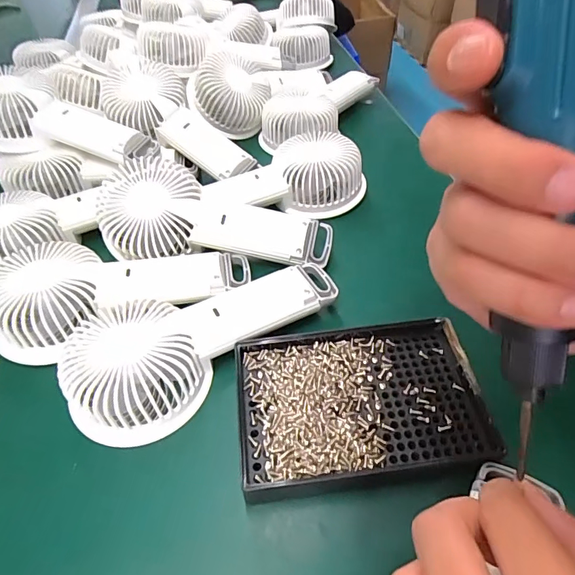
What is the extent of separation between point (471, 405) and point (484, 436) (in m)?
0.018

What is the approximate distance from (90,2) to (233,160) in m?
0.763

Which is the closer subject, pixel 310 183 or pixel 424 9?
pixel 310 183

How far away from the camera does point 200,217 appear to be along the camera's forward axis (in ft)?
1.019

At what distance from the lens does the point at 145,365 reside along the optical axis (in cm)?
24.0

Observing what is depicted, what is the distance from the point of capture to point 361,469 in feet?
0.694

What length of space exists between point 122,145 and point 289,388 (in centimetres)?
26.5

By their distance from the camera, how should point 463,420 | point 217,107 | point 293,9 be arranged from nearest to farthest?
point 463,420 < point 217,107 < point 293,9

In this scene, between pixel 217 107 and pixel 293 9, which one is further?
pixel 293 9

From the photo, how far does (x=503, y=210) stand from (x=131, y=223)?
0.255m

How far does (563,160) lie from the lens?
0.116 meters

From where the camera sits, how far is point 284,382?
0.245 meters

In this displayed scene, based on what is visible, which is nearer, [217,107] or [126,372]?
[126,372]

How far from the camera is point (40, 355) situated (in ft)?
0.902

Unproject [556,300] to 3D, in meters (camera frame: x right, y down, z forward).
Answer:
(0.082, 0.004, 0.126)

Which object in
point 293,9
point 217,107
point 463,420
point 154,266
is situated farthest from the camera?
point 293,9

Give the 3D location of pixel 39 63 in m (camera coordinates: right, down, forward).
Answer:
(-0.320, -0.290, 0.532)

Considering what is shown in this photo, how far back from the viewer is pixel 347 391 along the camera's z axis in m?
0.244

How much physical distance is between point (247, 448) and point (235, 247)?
0.150 metres

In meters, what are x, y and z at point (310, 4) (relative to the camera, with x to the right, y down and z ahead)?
(0.033, -0.396, 0.577)

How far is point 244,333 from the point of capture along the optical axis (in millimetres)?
263

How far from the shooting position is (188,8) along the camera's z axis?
20.31 inches
